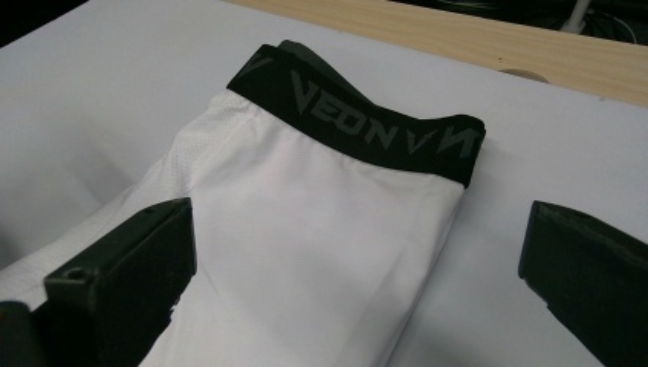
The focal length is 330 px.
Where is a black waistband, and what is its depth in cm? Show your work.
Location: (396, 141)
Endpoints: (240, 71), (474, 161)
Span in the image = sqrt((474 - 240)^2 + (161 - 71)^2) = 251 px
True span ≈ 14.1 cm
Depth = focal length * true span / span in the image = 330 * 14.1 / 251 = 18.5 cm
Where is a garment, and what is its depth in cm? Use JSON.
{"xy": [323, 179], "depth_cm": 18.0}
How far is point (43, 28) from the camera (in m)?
0.442
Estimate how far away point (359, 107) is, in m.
0.189
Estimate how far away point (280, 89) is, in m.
0.188
